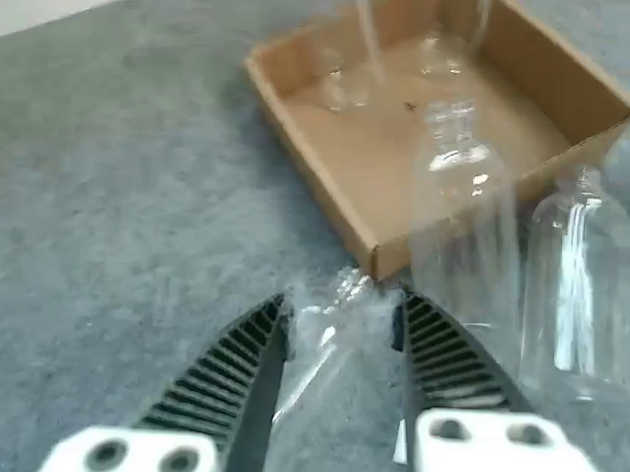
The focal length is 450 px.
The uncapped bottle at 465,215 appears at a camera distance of 22 cm.
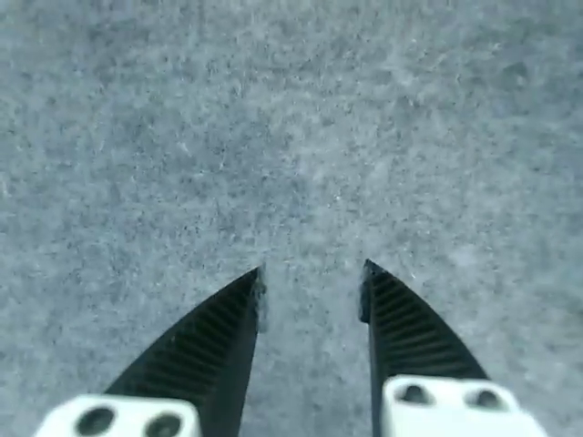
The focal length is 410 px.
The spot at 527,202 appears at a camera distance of 14 cm.
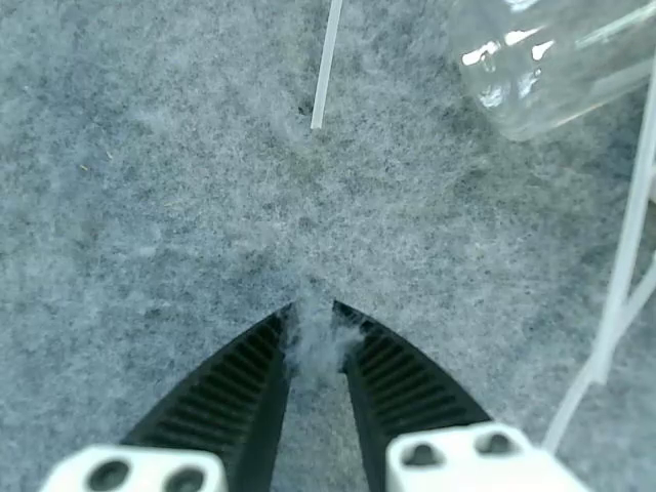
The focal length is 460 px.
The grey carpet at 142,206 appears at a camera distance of 14 cm.
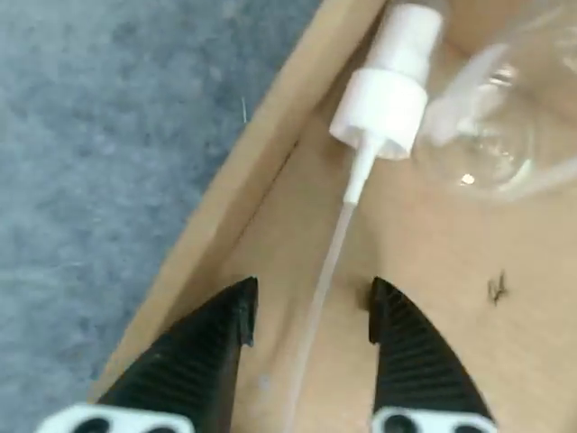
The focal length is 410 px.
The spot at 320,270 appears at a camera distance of 12 cm.
